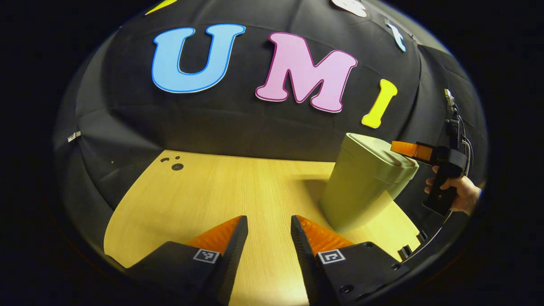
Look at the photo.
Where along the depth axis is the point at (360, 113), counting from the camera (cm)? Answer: 56.3cm
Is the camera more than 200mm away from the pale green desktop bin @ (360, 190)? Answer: yes
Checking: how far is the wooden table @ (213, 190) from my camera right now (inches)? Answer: 17.5in
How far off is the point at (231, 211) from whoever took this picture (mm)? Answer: 381mm
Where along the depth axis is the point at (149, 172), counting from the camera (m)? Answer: 0.434m
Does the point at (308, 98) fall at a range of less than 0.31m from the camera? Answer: no
